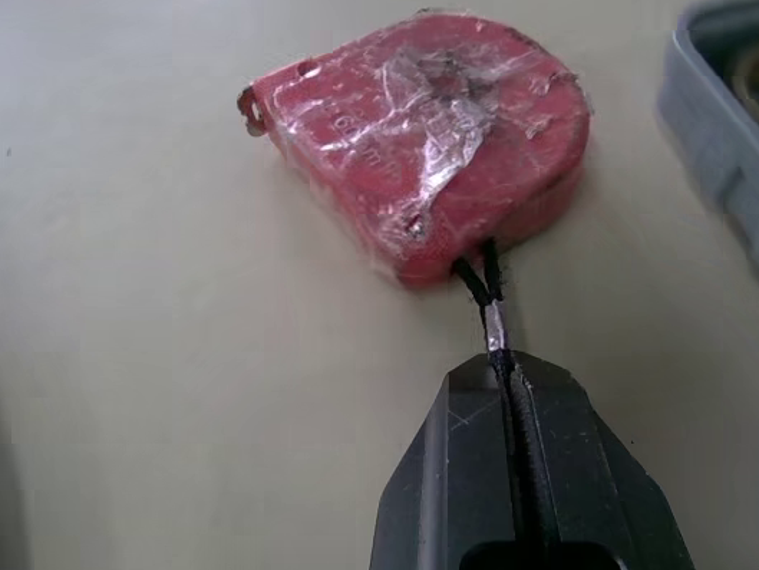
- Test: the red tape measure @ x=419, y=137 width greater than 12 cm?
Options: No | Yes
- No
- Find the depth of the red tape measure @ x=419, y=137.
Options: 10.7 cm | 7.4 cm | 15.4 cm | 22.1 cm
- 10.7 cm
